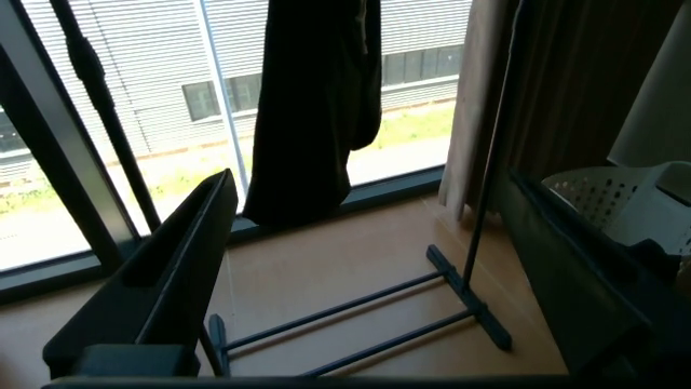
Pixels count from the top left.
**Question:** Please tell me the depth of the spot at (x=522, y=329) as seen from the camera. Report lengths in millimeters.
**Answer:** Around 1019 mm.

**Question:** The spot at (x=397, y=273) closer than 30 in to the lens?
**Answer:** nope

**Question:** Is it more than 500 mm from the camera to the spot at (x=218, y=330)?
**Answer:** yep

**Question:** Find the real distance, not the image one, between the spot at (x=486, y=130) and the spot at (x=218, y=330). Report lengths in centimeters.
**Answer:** Somewhere around 111.7 cm.

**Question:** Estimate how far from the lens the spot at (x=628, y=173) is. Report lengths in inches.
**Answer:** 41.8 in.

